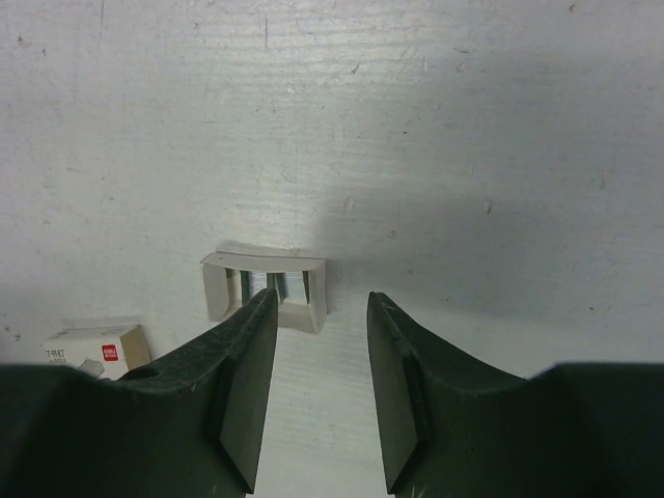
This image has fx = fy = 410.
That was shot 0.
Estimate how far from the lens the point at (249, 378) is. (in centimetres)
9.5 centimeters
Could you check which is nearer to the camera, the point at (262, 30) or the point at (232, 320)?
the point at (232, 320)
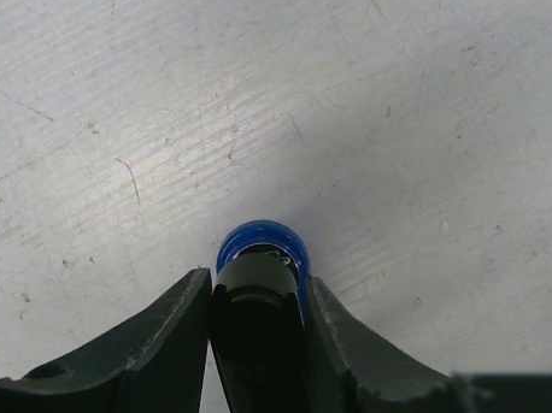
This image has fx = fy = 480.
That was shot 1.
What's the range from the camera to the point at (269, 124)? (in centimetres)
18.5 centimeters
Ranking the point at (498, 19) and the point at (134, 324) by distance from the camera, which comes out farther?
the point at (498, 19)
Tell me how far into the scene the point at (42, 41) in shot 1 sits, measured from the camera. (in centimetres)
18.3 centimeters
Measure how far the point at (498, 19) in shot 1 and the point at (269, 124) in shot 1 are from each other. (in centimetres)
9.3 centimeters
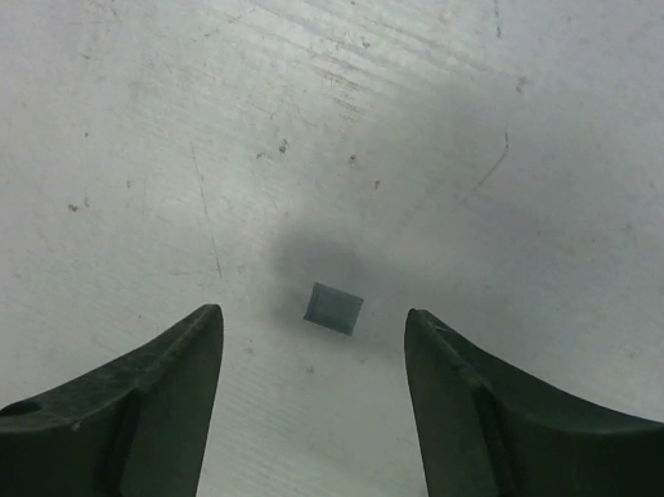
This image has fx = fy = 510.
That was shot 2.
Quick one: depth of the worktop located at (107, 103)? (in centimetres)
17.7 centimeters
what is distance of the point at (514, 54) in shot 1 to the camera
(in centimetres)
18.0 centimeters
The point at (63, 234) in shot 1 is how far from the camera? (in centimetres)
19.2 centimeters
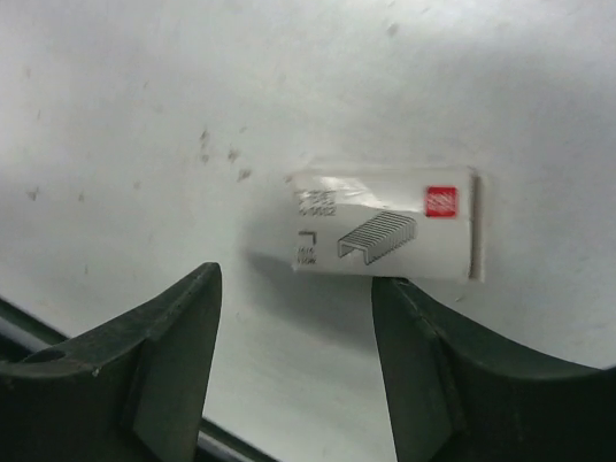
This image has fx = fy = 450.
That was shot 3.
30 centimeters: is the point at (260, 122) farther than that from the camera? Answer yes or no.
no
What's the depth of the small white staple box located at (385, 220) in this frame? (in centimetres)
12.7 centimeters
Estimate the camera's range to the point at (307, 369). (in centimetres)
17.5 centimeters
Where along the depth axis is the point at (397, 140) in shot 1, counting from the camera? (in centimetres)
18.5 centimeters
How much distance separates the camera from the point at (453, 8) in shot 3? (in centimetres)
11.8 centimeters
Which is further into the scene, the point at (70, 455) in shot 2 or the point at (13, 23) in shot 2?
the point at (13, 23) in shot 2
